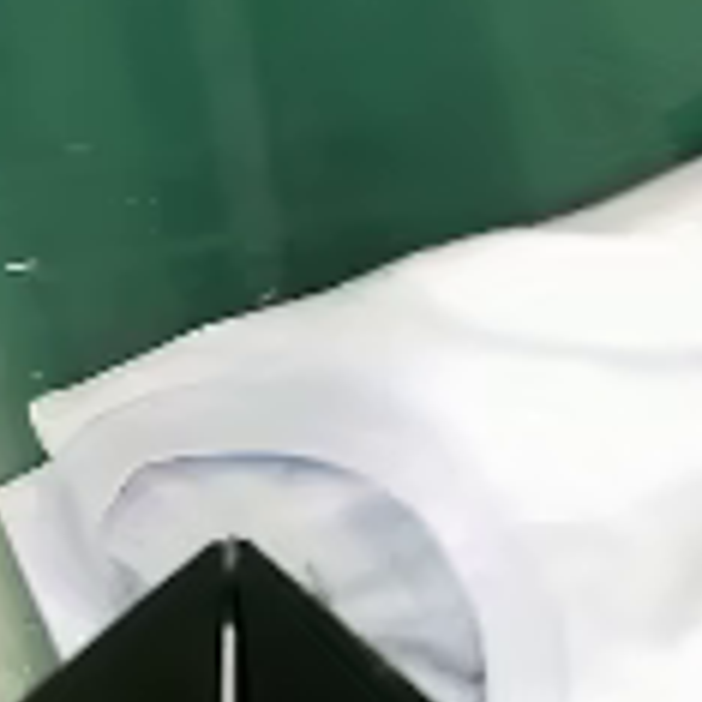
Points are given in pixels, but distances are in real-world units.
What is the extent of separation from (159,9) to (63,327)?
106 mm

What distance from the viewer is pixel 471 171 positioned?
0.46 m

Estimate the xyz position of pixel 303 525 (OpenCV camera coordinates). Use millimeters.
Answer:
(-14, 51, 422)

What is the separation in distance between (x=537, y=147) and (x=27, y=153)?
16.1cm

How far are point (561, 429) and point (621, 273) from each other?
5.1 centimetres

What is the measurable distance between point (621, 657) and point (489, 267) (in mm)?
122

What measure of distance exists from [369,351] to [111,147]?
103mm

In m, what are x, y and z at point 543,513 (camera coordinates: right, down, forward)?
(0.057, 0.048, 0.433)

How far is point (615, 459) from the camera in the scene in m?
0.44

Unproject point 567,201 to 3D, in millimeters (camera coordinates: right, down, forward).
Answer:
(68, -48, 464)

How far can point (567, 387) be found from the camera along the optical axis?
1.432 ft

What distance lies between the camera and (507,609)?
1.395 feet

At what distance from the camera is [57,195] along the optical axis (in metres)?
0.44

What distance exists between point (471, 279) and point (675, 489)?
8.9 cm

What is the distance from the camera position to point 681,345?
444 mm

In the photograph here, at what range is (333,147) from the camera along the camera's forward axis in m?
0.46

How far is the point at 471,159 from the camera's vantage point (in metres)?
0.46

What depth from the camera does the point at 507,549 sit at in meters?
0.43
